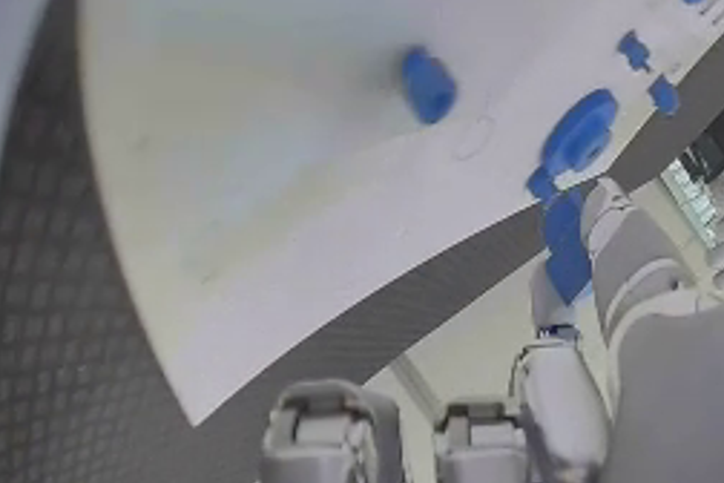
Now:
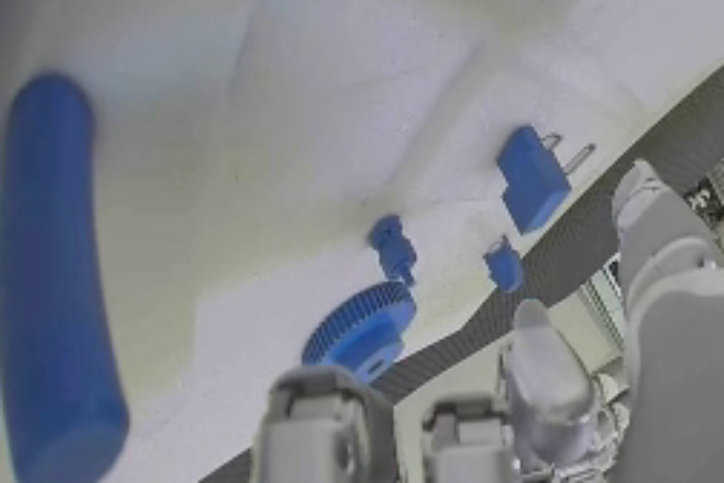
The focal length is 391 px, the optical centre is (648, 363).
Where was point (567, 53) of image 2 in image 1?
out of view
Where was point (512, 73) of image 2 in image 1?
out of view
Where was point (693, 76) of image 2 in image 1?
out of view
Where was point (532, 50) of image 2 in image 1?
out of view
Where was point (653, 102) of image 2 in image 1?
out of view
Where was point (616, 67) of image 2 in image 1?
out of view
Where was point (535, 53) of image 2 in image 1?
out of view
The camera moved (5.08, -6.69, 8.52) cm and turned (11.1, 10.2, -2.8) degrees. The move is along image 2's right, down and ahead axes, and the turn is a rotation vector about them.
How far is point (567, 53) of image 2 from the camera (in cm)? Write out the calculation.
Same point in image 1: out of view, so can't triangulate
Depth: about 11.2 cm
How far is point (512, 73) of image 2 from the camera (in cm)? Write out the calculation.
Same point in image 1: out of view, so can't triangulate
Depth: about 10.4 cm
